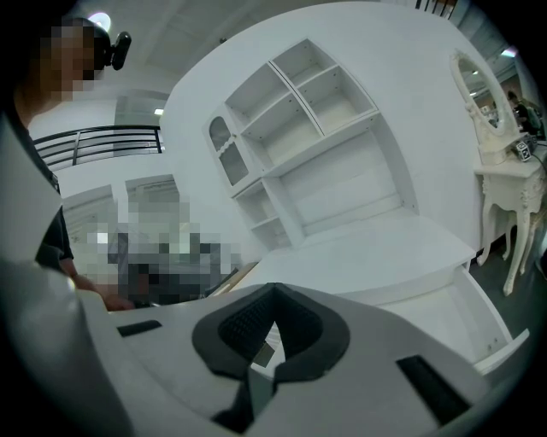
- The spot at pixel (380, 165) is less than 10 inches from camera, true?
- No.
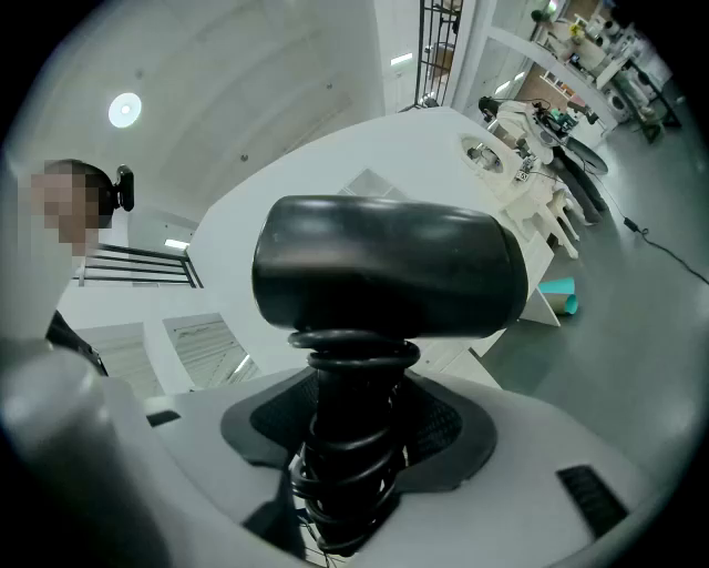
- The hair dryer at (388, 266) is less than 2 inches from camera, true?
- No.
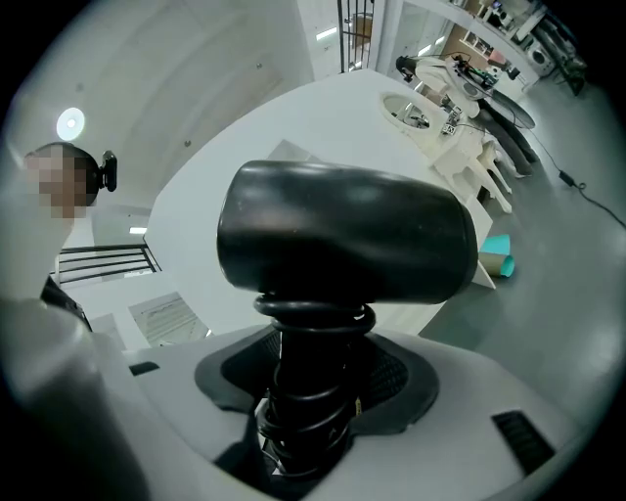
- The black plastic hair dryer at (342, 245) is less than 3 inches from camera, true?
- Yes.
